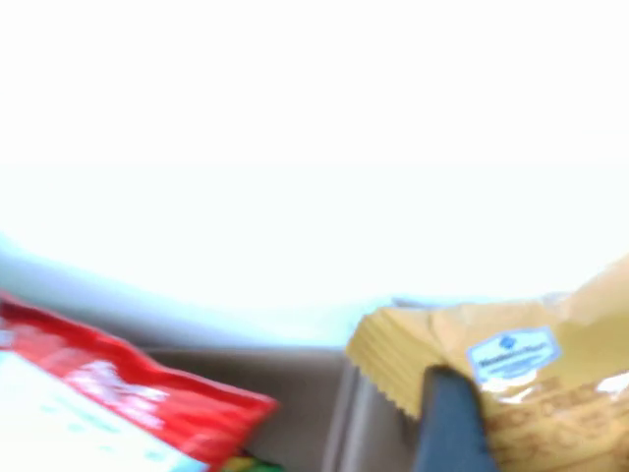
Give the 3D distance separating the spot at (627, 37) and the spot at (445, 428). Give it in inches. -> 6.5 inches.
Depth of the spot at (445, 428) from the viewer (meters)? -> 0.091 meters.
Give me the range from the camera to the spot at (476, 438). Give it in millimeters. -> 88 millimeters.
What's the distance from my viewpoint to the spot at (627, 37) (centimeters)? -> 19.7 centimeters.
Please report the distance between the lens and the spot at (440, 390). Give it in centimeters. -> 10.2 centimeters.
